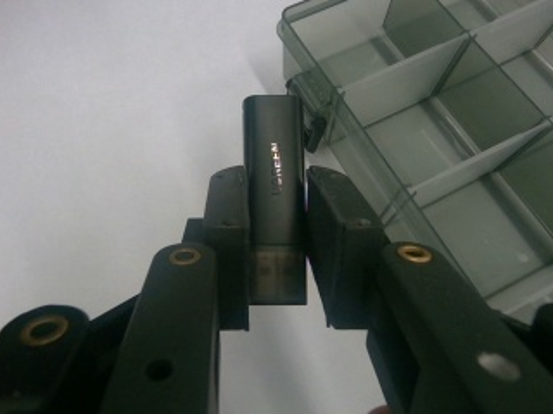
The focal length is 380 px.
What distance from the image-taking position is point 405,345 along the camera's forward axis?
0.062 meters

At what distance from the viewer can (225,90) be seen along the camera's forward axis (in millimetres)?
200

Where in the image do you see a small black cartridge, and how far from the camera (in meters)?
[277, 164], 0.097 meters

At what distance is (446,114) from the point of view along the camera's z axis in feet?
0.635

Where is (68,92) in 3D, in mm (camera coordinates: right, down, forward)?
(-115, -64, 199)

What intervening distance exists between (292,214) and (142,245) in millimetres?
100

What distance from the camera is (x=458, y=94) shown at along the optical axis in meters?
0.182

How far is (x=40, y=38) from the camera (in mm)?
212

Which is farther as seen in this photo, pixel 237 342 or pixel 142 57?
pixel 142 57

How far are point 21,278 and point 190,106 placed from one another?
117mm

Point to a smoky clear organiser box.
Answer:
[410, 64]

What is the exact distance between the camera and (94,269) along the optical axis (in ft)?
0.543

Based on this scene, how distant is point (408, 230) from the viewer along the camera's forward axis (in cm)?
14.5

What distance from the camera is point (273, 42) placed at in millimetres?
211

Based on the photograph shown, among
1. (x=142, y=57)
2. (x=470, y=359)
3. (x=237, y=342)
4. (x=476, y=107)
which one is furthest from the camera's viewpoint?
(x=142, y=57)

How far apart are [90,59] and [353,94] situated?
5.98 inches

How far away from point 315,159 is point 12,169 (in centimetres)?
15.4

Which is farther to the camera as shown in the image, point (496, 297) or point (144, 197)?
point (144, 197)

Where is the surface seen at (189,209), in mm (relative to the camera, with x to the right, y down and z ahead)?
(-42, 1, 176)
